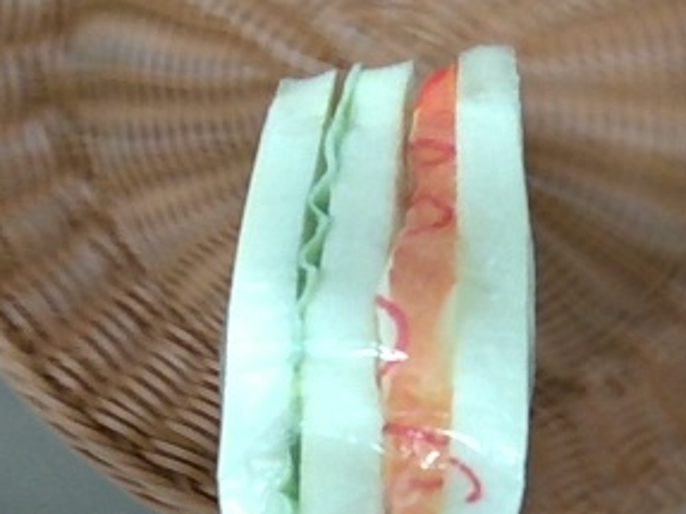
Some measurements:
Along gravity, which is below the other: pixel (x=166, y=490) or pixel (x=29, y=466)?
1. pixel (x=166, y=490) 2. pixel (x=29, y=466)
2. pixel (x=29, y=466)
